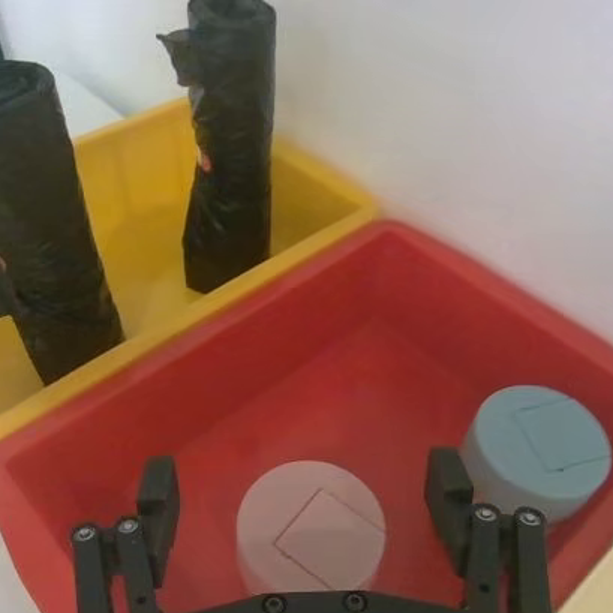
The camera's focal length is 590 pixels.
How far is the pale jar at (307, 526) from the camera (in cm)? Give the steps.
Real size ~ 4.8 cm
Edge pixels: (238, 528), (385, 524)
Size in the image = sqrt((385 - 238)**2 + (528 - 524)**2) = 147 px
Depth = focal length * real size / size in the image = 590 * 4.8 / 147 = 19.3 cm
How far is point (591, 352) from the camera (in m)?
0.263
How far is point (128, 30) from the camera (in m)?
0.479
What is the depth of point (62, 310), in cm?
27.7
